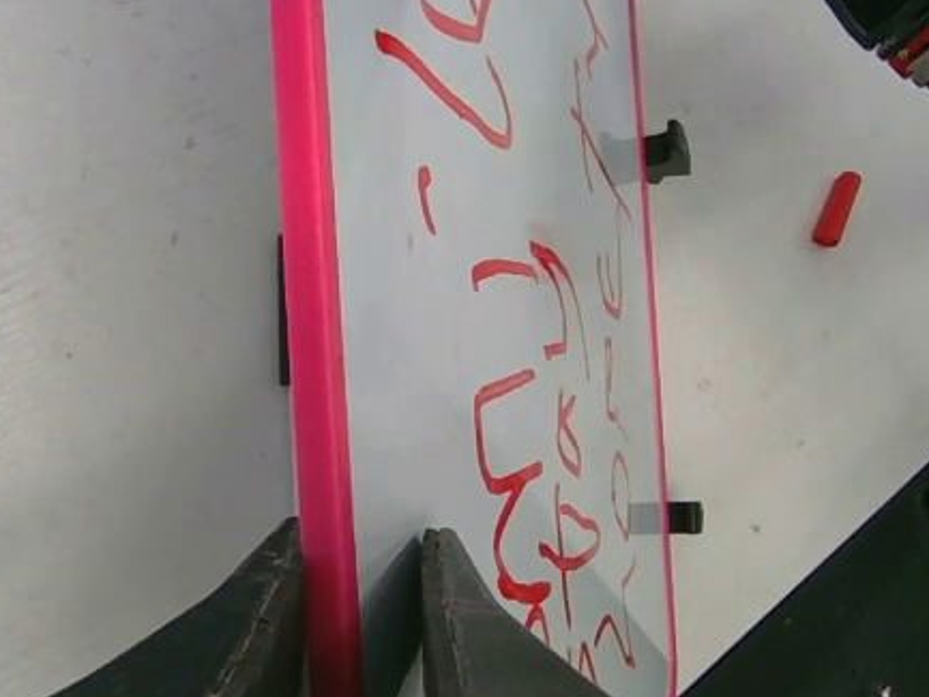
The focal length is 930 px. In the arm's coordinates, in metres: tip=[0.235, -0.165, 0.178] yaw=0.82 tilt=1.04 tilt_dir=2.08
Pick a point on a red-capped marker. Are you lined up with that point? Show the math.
Red-capped marker: at (837, 209)
Spot straight below the gripper: (140, 526)
Gap right in the picture ≈ 0.327 m
Gap up in the picture ≈ 0.156 m
Picture right, in the arm's axes = (cos(yaw), sin(yaw)) = (cos(0.82), sin(0.82)) = (0.682, 0.731)
Picture up, in the arm's axes = (-sin(yaw), cos(yaw)) = (-0.731, 0.682)
Move = gap right × picture right + gap up × picture up = 0.327 × (0.682, 0.731) + 0.156 × (-0.731, 0.682) = (0.109, 0.345) m
Goal = tip + move = (0.235, -0.165) + (0.109, 0.345) = (0.344, 0.180) m
Length of the move = √(0.109² + 0.345²) = 0.362 m
Lined up (within 0.02 m)? 0.362 ≥ 0.02, so no
